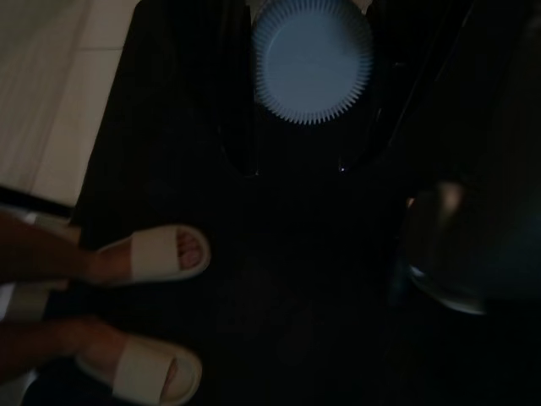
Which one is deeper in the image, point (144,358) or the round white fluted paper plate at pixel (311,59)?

point (144,358)

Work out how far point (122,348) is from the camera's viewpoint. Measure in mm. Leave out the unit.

537

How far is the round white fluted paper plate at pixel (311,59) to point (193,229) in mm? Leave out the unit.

552

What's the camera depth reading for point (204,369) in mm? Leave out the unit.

560

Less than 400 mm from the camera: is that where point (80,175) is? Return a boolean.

False

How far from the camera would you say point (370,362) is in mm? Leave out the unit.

531

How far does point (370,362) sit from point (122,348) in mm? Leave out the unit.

398

